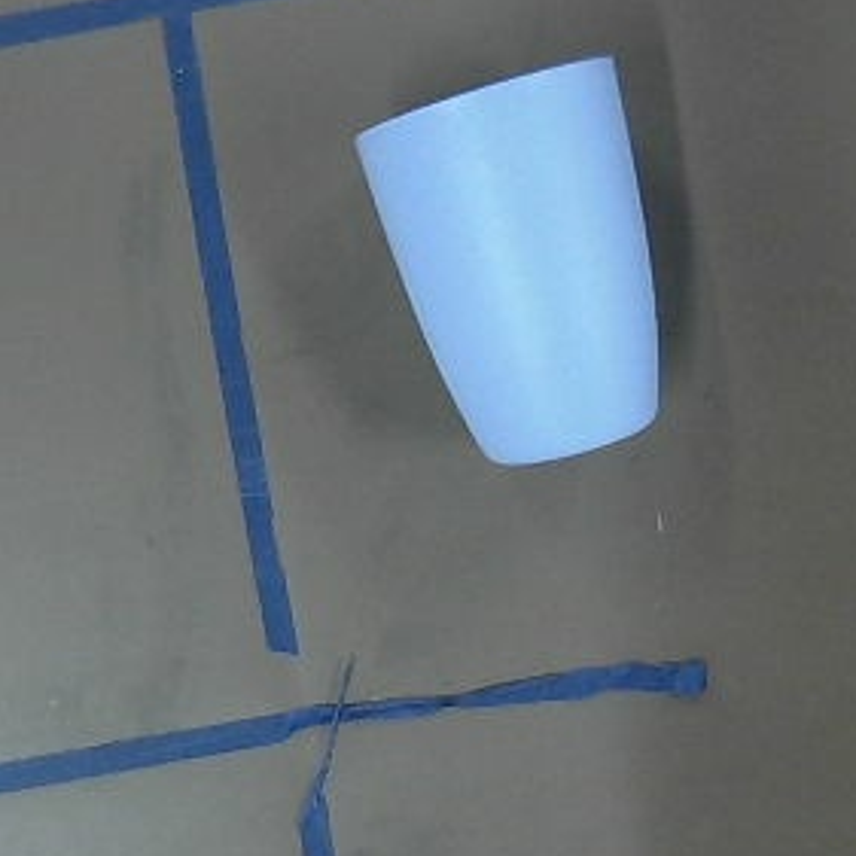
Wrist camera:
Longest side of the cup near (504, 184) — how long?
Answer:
It's about 4.1 in long.
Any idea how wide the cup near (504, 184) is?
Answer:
Looks like 2.7 in.
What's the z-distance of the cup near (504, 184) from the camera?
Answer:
Maybe 15.3 in.
